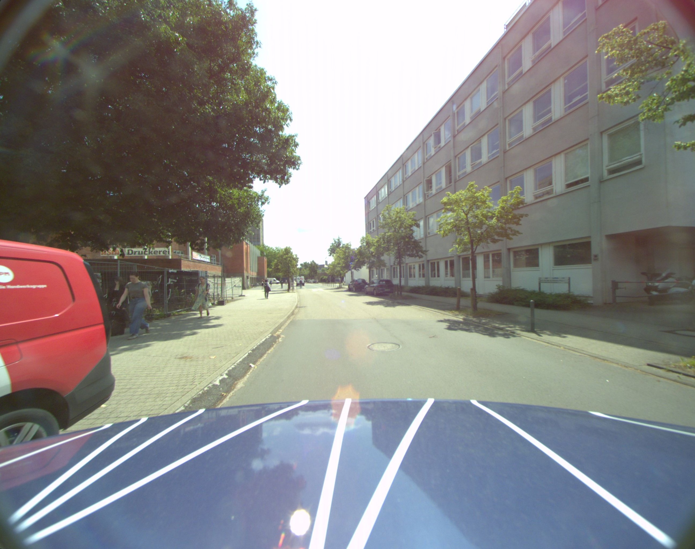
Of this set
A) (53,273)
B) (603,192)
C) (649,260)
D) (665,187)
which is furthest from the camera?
(649,260)

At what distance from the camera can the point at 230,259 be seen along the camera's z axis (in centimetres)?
4355

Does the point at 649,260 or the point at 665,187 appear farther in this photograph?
the point at 649,260

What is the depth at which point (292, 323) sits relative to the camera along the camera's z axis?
9647 mm

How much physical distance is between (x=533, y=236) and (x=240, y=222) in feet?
54.5

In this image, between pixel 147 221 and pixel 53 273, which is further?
pixel 147 221

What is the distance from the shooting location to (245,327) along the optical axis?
8232 mm

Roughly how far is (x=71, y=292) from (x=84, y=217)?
13.9 m

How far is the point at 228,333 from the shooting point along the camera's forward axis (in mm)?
7285

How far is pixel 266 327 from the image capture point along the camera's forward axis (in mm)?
8221

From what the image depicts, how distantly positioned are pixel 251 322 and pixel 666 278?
1569cm

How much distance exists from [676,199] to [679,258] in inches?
191

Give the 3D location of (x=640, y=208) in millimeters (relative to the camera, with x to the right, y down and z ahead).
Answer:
(10789, -2545, 9011)

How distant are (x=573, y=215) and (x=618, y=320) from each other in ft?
18.8

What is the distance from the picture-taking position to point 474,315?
9.22 m

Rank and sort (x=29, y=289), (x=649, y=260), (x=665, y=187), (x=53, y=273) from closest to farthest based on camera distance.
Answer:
1. (x=29, y=289)
2. (x=53, y=273)
3. (x=665, y=187)
4. (x=649, y=260)

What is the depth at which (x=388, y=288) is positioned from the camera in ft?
68.1

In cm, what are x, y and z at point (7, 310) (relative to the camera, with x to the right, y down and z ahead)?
(-239, 23, 171)

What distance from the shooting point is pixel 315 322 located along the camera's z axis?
9.61m

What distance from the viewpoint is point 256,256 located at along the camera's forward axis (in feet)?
237

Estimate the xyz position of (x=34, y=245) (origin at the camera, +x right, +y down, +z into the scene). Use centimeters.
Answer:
(-1714, -172, 1332)

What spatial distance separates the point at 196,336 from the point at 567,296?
44.7 ft

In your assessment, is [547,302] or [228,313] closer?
[547,302]
